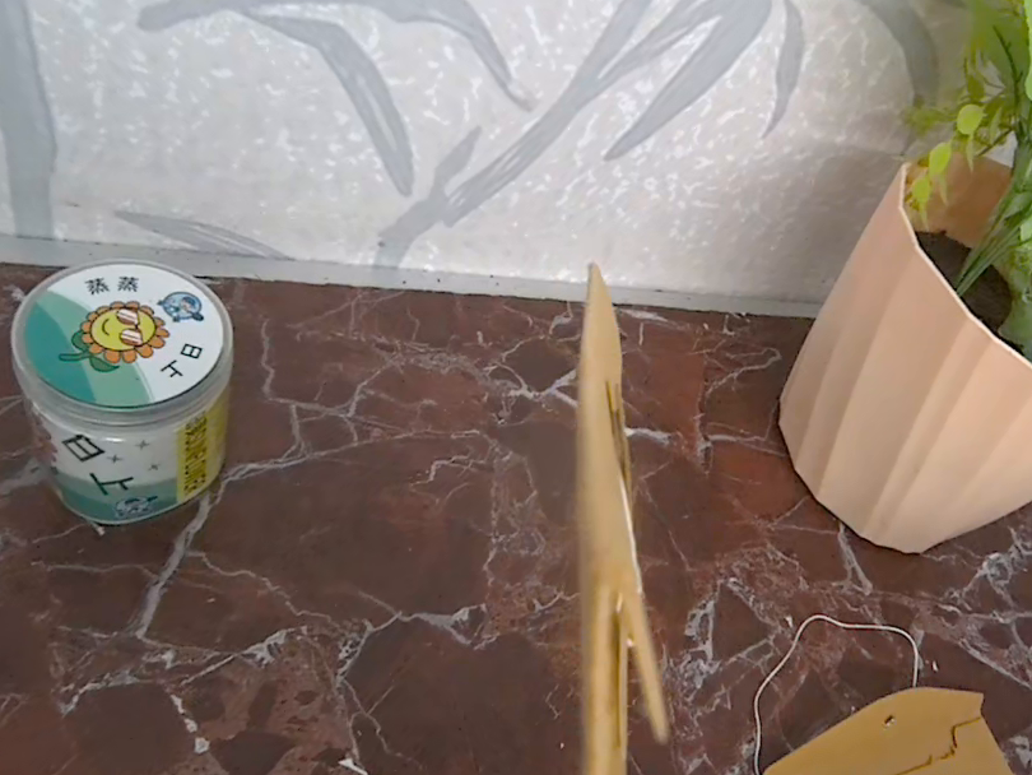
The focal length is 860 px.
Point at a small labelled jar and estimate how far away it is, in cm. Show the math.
Pixel: (122, 343)
Opposite edges: (95, 264), (176, 507)
Size in pixels = √((176 - 95)² + (507 - 264)²) = 256 px
Physical size ≈ 11.1 cm
Depth = focal length · physical size / size in pixels = 860 · 11.1 / 256 = 37.3 cm
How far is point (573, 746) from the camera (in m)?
0.425
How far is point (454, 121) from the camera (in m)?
0.532
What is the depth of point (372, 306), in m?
0.546
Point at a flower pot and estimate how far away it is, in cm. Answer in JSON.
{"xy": [930, 434], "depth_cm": 49.1}
